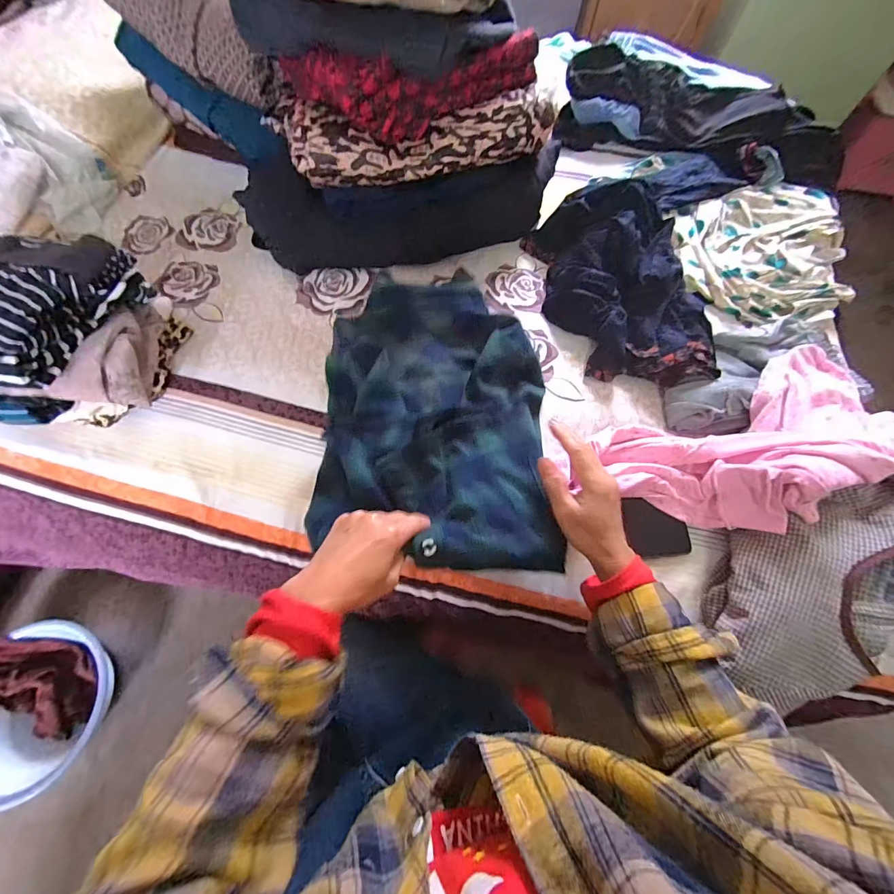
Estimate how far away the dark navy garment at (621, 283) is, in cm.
61.1
